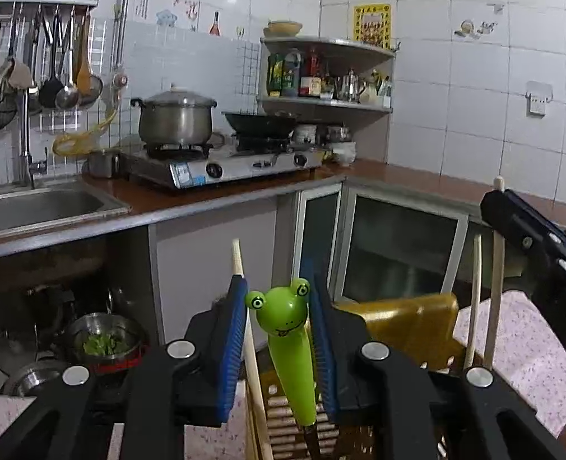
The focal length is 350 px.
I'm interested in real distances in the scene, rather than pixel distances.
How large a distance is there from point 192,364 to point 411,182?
1461 mm

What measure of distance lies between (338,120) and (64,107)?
152.2 cm

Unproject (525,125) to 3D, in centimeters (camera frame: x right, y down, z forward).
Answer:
(121.6, -48.9, 136.1)

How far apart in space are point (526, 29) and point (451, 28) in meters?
0.426

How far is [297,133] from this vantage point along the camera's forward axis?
6.003 ft

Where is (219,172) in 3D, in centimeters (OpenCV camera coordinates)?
(-18.9, -16.9, 100.8)

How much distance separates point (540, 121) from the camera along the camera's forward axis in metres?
1.303

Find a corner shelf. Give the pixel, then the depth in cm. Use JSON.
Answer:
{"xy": [328, 74], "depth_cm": 178.9}

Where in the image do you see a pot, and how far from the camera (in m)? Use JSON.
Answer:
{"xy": [176, 119], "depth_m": 0.986}

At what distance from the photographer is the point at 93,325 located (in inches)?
37.36

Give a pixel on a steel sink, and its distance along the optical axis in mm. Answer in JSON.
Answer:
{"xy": [19, 208], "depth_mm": 739}

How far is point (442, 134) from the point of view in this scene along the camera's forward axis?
166.4cm

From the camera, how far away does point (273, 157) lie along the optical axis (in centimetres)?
119.8

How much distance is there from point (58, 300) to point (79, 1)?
1003 millimetres

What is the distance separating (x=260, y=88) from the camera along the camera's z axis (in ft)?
5.708

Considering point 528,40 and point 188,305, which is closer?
point 188,305

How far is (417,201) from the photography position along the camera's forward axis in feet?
4.190

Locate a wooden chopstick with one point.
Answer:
(255, 382)

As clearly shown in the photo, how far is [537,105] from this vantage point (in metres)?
1.291

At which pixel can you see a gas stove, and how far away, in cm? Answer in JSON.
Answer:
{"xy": [221, 163], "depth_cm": 101.4}

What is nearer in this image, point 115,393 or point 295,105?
point 115,393

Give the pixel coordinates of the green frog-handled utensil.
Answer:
[291, 348]

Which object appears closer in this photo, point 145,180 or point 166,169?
point 166,169
